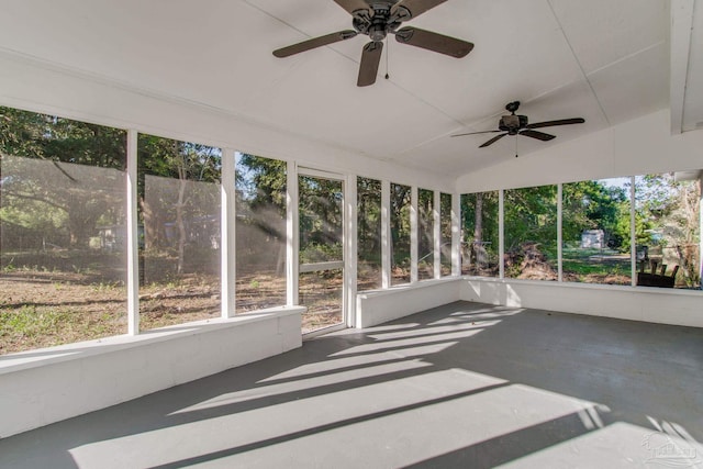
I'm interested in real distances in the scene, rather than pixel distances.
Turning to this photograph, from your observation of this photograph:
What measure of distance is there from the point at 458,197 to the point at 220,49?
5797 mm

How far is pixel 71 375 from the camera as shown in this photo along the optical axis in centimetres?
254

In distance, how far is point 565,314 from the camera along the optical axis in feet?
18.7

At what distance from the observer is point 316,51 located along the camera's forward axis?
2746 millimetres

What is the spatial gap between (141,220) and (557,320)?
5.86 metres

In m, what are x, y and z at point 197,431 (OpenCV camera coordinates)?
(-1.07, 1.37, 2.34)

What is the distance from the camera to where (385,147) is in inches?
196

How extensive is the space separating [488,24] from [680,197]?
15.3 ft

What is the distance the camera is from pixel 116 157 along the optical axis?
2.92 meters

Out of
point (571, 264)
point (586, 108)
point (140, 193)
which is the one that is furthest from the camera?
point (571, 264)

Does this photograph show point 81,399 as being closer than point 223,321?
Yes

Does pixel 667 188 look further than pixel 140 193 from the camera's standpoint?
Yes

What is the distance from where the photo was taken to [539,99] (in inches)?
163

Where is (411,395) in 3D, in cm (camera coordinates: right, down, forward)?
(50, 136, 283)

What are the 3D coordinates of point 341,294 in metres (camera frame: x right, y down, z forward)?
(-0.16, 0.90, 5.00)

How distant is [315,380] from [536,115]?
14.5 feet

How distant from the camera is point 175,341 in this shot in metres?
3.07

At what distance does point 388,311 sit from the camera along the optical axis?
543 centimetres

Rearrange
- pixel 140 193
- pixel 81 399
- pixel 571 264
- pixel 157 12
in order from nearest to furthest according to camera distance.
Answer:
pixel 157 12 < pixel 81 399 < pixel 140 193 < pixel 571 264

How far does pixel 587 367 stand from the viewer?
134 inches

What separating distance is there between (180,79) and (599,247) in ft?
21.4

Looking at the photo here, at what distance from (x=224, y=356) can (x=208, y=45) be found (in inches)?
110
